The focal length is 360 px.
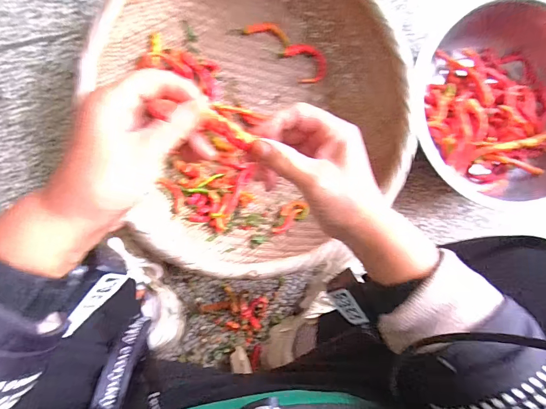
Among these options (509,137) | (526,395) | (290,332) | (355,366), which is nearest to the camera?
(526,395)

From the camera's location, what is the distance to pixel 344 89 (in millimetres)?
652

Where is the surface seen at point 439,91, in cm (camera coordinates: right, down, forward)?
(31.7, -21.6, 68.0)

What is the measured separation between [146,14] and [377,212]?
51.8 centimetres

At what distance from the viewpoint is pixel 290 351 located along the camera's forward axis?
0.58 metres

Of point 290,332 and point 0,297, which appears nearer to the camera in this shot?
point 0,297

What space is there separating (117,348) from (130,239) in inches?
9.61

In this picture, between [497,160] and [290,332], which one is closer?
[290,332]

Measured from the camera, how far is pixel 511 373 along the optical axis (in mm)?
250

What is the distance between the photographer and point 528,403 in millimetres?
246

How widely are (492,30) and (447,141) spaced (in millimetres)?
311

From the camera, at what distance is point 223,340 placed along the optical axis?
650 millimetres

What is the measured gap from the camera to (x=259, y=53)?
26.00 inches

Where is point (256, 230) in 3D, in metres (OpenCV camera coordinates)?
(-0.029, 0.045, 0.628)

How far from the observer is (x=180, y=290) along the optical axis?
0.64 m

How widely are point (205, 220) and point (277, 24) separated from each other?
0.38 metres

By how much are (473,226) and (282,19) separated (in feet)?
1.78

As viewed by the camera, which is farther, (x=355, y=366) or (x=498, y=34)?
(x=498, y=34)

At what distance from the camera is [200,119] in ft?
0.81

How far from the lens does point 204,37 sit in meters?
0.64

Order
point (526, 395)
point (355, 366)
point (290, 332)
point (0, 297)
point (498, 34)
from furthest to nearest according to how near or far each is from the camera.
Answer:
point (498, 34)
point (290, 332)
point (355, 366)
point (526, 395)
point (0, 297)

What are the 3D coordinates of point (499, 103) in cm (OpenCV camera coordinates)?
(43.0, -19.1, 67.8)

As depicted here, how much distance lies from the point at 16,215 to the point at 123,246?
1.086ft
